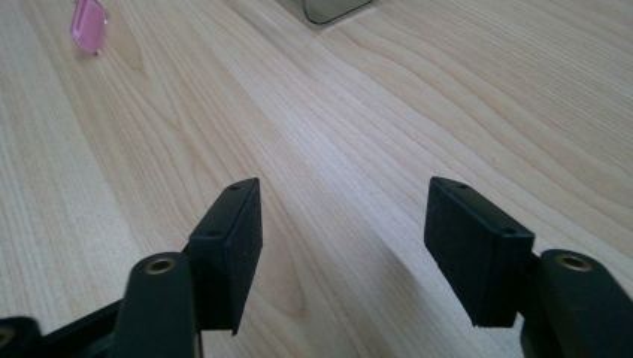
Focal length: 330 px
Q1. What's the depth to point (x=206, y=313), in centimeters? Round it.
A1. Roughly 7 cm.

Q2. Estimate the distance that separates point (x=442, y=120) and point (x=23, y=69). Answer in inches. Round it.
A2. Roughly 9 in.

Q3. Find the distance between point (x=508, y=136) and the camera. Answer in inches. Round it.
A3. Roughly 6 in.

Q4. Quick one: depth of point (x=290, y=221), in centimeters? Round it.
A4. Roughly 13 cm.

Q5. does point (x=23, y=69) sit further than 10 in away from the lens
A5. No.

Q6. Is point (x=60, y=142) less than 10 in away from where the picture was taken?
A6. Yes.

